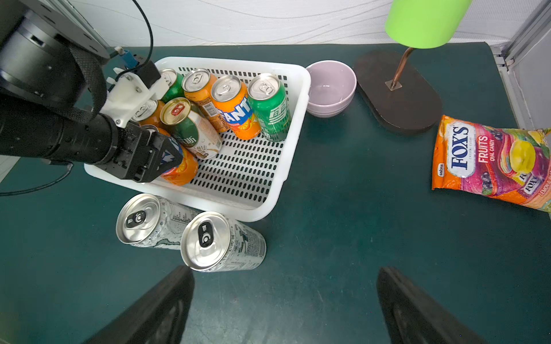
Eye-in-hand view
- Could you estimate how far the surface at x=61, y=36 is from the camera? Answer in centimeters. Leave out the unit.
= 16.0
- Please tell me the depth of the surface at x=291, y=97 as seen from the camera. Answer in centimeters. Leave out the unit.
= 37.9
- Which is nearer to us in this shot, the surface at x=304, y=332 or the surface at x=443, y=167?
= surface at x=304, y=332
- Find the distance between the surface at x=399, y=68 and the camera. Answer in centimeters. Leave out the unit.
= 37.3
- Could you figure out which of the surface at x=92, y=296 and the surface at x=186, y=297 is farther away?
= surface at x=92, y=296
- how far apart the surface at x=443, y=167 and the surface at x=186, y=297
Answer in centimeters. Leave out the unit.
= 39.9
